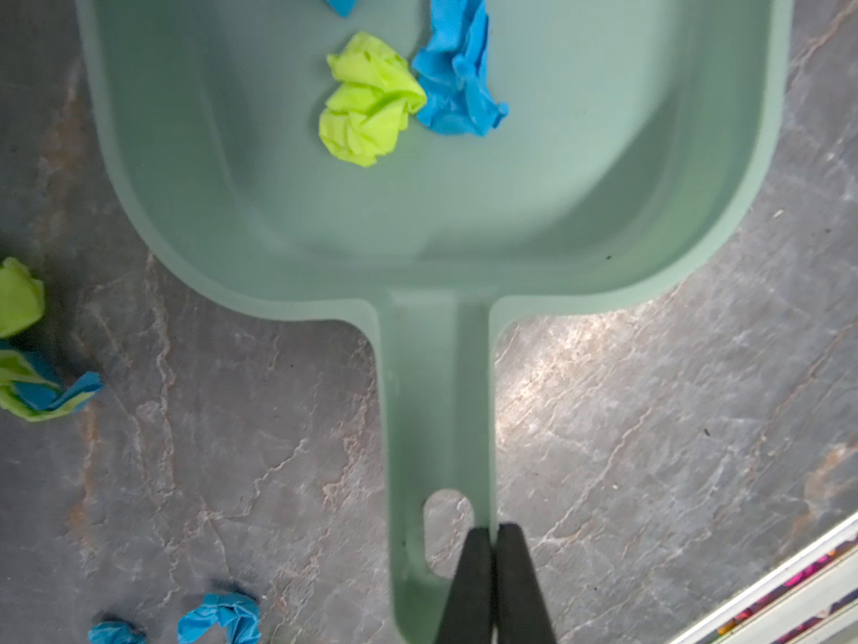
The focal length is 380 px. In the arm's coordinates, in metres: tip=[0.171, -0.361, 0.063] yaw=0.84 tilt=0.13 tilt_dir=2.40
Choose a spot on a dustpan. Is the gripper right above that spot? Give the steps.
Dustpan: at (560, 215)
Where the gripper would land: (481, 428)
Error right in the image ~ 0.023 m
Error up in the image ~ 0.073 m
Image right, in the arm's axes = (cos(yaw), sin(yaw)) = (cos(0.84), sin(0.84)) = (0.667, 0.745)
Image up, in the arm's axes = (-sin(yaw), cos(yaw)) = (-0.745, 0.667)
Move = error right * image right + error up * image up = 0.023 * (0.667, 0.745) + 0.073 * (-0.745, 0.667) = (-0.039, 0.066) m
New position = tip + move = (0.171, -0.361) + (-0.039, 0.066) = (0.132, -0.295) m
Distance to move = sqrt((-0.039)**2 + 0.066**2) = 0.077 m
Lined up (within 0.02 m)? 0.077 >= 0.02, so no
